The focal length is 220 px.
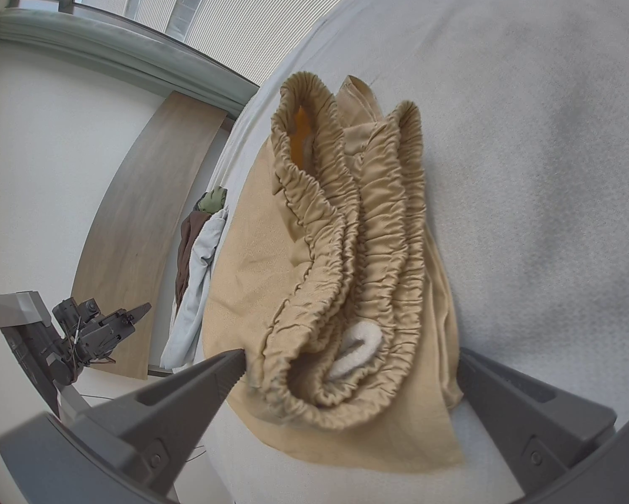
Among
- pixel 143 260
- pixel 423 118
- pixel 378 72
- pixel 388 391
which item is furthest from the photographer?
pixel 143 260

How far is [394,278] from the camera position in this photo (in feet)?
0.25

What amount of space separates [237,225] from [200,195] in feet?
3.28

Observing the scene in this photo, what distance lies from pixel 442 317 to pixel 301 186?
81mm

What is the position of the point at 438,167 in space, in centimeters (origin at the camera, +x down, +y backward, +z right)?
(-4.1, -9.0, 6.0)

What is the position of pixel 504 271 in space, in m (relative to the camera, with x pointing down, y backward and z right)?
(0.008, -0.059, 0.066)

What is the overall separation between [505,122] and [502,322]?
0.08 meters

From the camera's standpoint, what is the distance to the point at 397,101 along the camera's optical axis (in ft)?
0.41

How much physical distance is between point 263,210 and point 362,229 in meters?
0.11

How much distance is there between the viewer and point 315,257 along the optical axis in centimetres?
10.2

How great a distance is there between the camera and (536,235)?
2.00 inches

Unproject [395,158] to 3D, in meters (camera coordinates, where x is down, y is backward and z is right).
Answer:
(-0.038, -0.079, 0.032)

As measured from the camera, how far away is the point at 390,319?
0.07 meters

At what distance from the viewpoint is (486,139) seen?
0.232 feet

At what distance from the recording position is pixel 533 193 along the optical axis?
0.05 metres

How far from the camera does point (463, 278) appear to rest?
7.2cm

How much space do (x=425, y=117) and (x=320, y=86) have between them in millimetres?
62

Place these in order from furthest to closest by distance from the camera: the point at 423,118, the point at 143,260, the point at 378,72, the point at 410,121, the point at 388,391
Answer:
the point at 143,260 → the point at 378,72 → the point at 423,118 → the point at 410,121 → the point at 388,391

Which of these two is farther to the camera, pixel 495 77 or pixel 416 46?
pixel 416 46

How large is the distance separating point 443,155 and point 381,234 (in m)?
0.05

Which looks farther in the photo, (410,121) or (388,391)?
(410,121)

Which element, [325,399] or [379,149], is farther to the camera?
[379,149]

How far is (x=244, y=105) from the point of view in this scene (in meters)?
1.15
